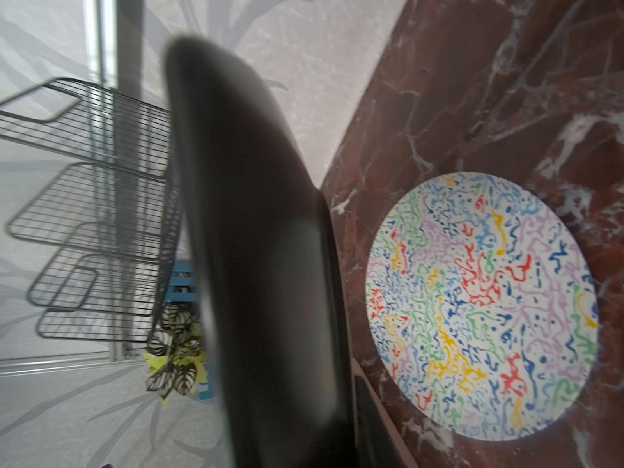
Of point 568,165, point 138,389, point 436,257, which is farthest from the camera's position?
point 138,389

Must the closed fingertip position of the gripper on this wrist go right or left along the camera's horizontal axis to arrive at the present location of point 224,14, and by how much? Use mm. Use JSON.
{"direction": "left", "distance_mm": 137}

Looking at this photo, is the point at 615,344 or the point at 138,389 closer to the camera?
the point at 615,344

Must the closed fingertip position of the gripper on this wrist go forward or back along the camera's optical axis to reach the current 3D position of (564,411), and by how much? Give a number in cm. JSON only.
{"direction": "forward", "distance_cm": 9.1}

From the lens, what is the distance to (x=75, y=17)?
1.184 ft

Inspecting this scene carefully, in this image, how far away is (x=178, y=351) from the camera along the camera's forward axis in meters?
0.564

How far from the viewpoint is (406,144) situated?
369 mm

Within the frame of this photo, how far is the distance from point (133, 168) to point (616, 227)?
61.5 centimetres

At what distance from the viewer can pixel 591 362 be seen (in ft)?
0.563

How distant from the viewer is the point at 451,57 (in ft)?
1.033

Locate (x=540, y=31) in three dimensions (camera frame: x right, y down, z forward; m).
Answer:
(0.211, -0.174, 0.231)

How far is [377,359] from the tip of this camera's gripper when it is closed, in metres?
0.319

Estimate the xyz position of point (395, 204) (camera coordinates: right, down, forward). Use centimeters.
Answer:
(12.2, -4.0, 37.4)

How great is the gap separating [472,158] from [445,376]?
222 mm

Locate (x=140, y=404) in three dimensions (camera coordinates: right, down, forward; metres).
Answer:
(-0.492, 0.459, 0.785)

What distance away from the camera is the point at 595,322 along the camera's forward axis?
17.2cm

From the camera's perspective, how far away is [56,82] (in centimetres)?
40.0

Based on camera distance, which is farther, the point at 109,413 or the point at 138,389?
the point at 138,389

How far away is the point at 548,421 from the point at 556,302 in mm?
86

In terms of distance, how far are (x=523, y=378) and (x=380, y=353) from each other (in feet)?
0.563

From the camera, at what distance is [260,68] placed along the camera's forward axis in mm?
449

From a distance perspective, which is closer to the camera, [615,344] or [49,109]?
[615,344]

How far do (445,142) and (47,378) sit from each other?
1089mm

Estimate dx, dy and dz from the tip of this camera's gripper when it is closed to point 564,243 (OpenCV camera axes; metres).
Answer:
(0.186, -0.045, 0.099)

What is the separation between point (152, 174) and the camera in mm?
497

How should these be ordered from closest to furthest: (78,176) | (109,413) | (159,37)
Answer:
1. (159,37)
2. (78,176)
3. (109,413)
